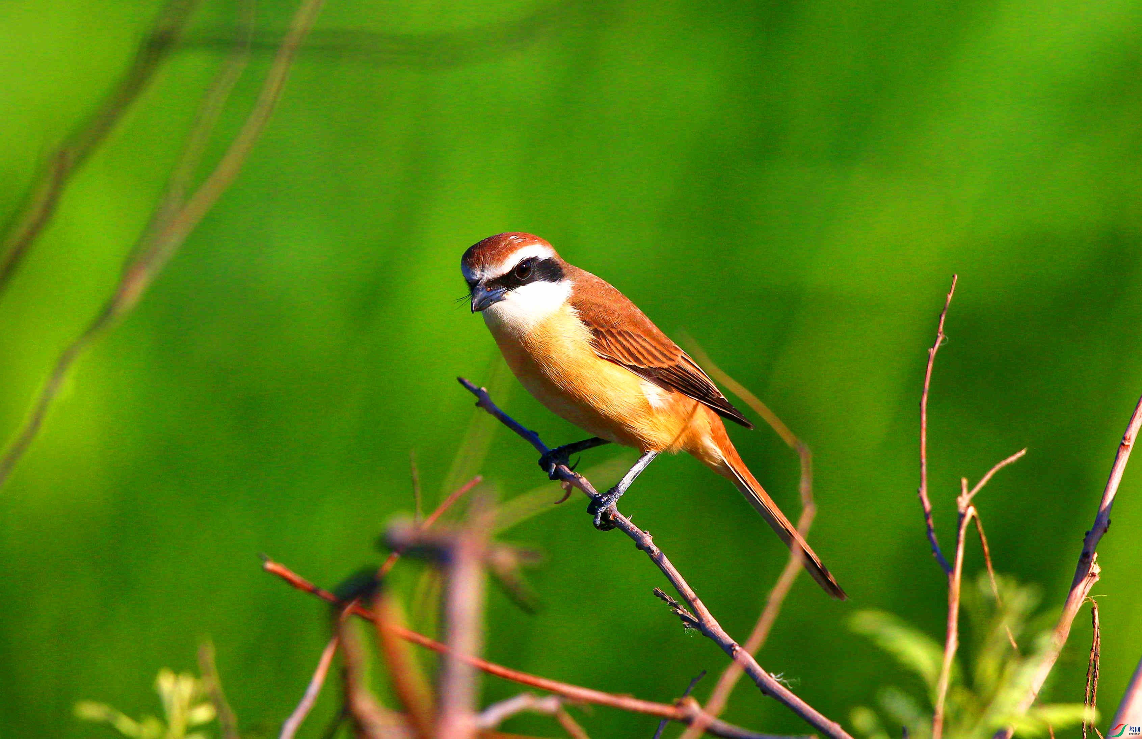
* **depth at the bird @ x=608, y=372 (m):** 0.426
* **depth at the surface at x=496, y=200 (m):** 0.491
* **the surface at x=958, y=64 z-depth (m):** 0.480
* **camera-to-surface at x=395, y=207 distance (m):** 0.496
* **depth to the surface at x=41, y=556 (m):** 0.464
